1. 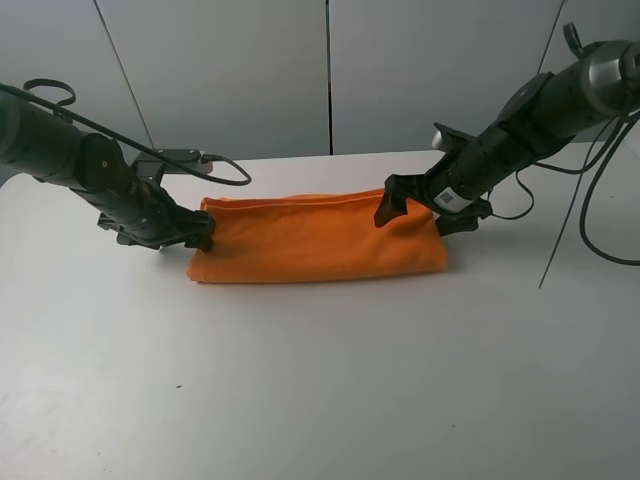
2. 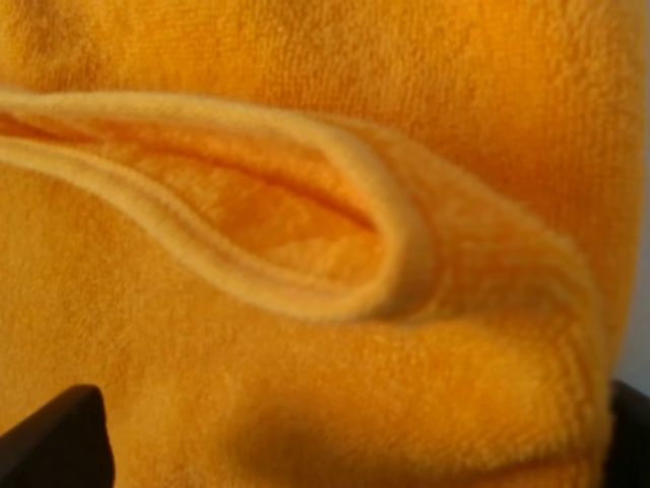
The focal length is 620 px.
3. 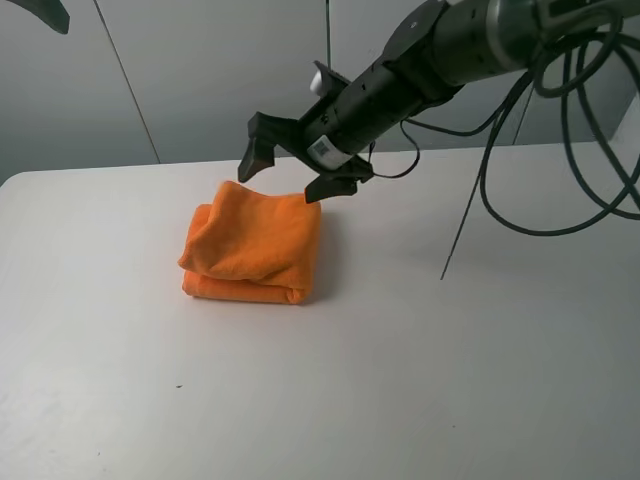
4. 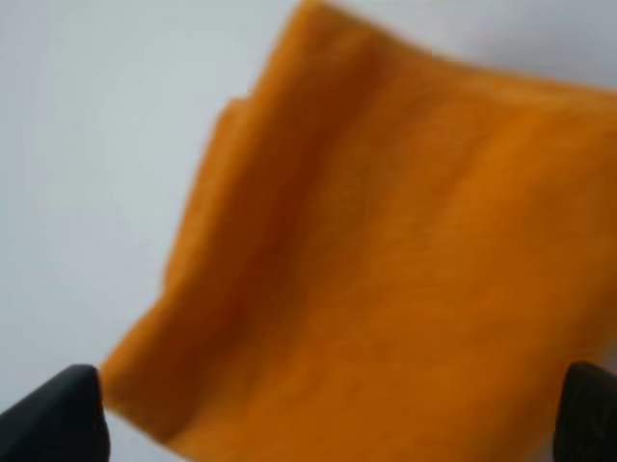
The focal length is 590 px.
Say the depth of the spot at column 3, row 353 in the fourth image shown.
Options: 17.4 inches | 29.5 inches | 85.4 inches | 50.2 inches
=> 17.4 inches
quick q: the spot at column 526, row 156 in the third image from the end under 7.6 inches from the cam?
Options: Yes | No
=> Yes
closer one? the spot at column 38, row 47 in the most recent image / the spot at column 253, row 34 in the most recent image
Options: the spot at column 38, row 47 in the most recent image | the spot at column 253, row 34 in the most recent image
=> the spot at column 253, row 34 in the most recent image
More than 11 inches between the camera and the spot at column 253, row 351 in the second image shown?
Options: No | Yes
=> No
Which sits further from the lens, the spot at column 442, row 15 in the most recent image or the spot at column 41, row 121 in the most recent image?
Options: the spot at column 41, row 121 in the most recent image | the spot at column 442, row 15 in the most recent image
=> the spot at column 41, row 121 in the most recent image
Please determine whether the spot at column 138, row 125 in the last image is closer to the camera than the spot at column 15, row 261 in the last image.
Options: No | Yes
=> Yes
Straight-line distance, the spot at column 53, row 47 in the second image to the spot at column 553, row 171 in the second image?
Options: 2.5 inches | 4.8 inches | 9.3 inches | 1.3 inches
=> 4.8 inches
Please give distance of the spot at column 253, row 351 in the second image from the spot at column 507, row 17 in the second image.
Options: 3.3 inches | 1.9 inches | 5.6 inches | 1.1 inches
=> 3.3 inches
